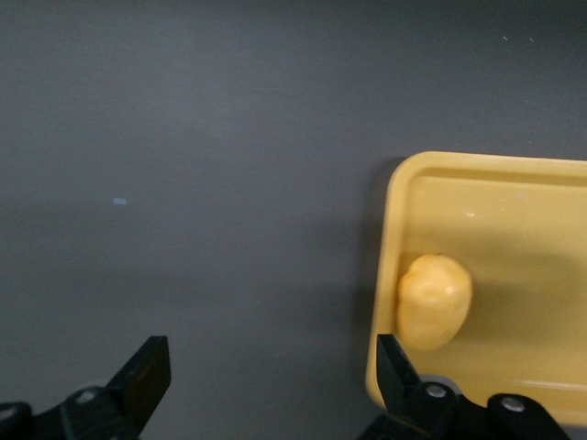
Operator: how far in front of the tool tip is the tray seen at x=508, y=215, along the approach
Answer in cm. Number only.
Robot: 18.9
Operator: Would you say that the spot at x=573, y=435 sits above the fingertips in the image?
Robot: no
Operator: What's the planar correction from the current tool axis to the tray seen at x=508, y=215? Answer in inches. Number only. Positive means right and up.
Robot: [8.6, 2.1]
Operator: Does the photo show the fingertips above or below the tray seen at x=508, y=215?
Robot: below
